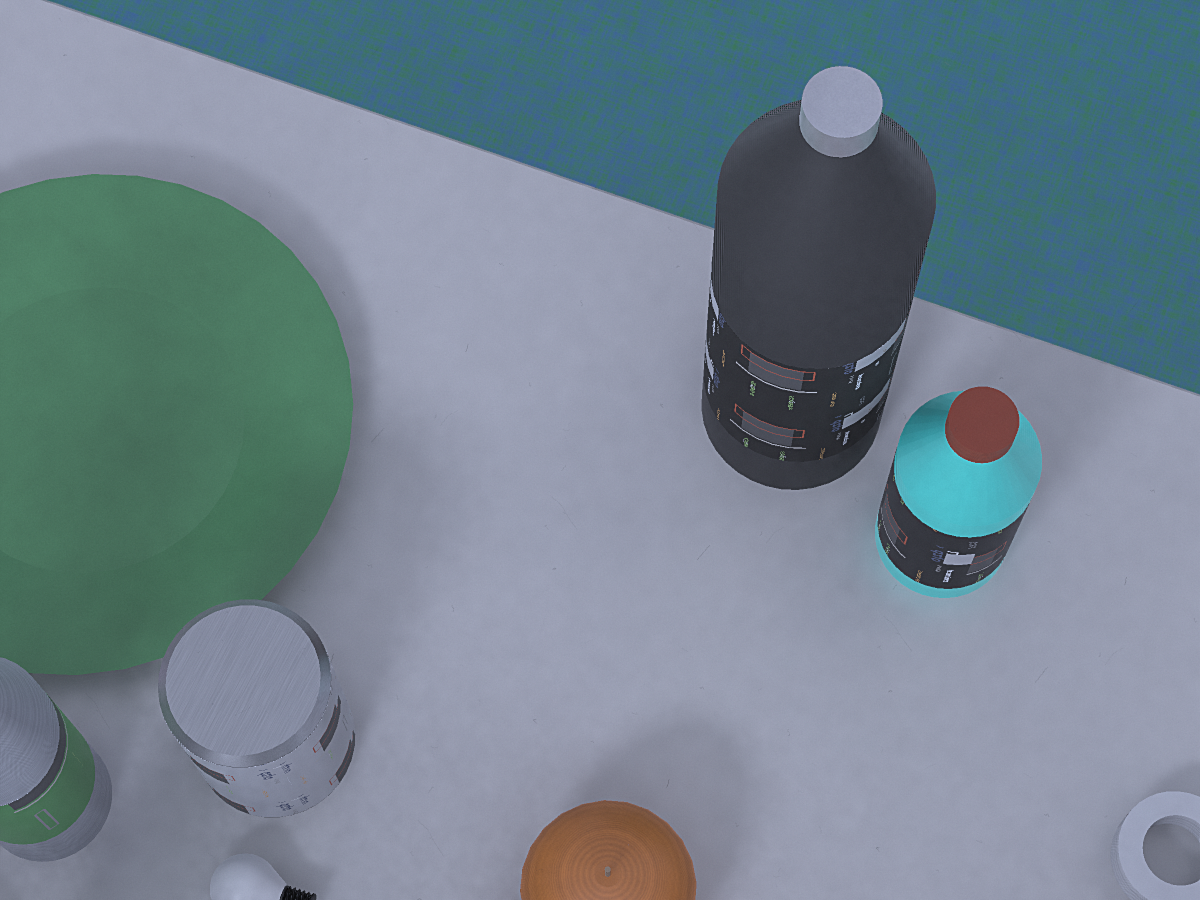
> Which object has the greater depth, the point at (1, 264) or the bottle near (957, 492)?
The point at (1, 264).
> Compare the can near (257, 707) with the point at (490, 54): which one is closer to the camera?
The can near (257, 707).
> What's the z-distance of the point at (88, 779) from the camera? In inches, please. No need to be exact. Write numbers in words.
Forty-four inches.
> Camera distance of the point at (780, 471)? In inches, please. No need to be exact. Write numbers in words.
Forty-seven inches.
> Distance from the bottle near (957, 492) to the can near (257, 707)? In inches, please. No need to be exact. Write numbers in words.
Twelve inches.
> Say the depth of the point at (937, 579). In inches, please. No need to be exact. Write numbers in words.
Forty-six inches.
> Next, the distance between the point at (88, 779) and the point at (233, 780). In inches, please. No need to be exact. Write numbers in words.
Three inches.
> Which has the larger distance to the camera, the point at (694, 254) or the point at (233, 780)?
The point at (694, 254).
